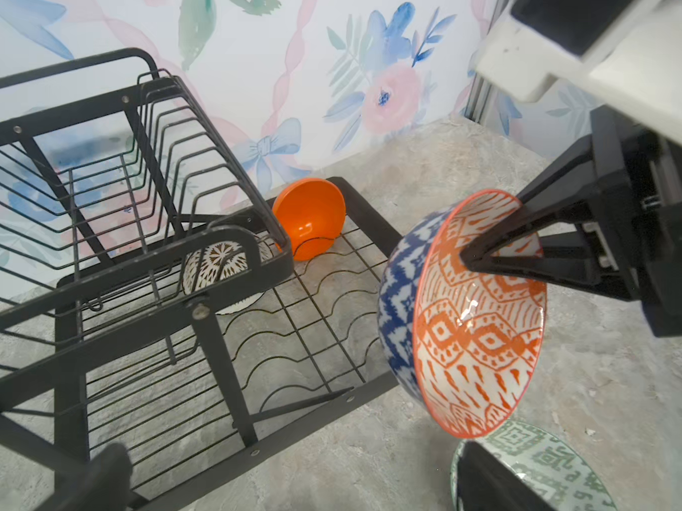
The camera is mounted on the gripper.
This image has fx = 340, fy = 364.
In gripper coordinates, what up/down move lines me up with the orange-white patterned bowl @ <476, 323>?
down: 38 millimeters
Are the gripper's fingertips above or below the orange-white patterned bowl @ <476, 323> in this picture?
below
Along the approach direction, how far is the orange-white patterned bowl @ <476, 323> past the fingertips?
around 113 millimeters
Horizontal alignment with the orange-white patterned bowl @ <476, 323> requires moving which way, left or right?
right
